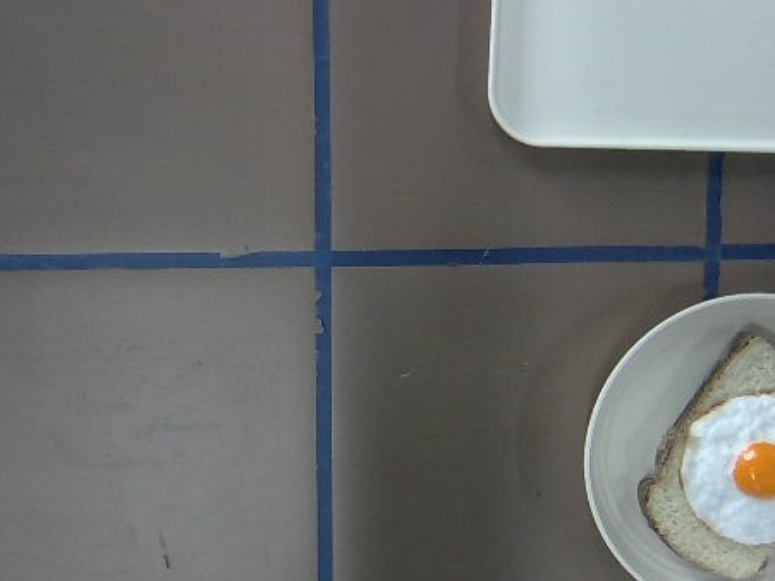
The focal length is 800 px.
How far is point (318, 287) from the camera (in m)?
0.50
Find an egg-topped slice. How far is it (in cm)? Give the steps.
Location: (756, 463)
Opposite edges: (756, 396), (756, 544)
Apparent size = 544 - 396 = 148 px
Actual size ≈ 9.1 cm
Distance from the camera = focal length · actual size / apparent size = 800 · 9.1 / 148 = 49.2 cm
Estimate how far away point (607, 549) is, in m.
0.51
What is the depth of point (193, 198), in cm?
49.2
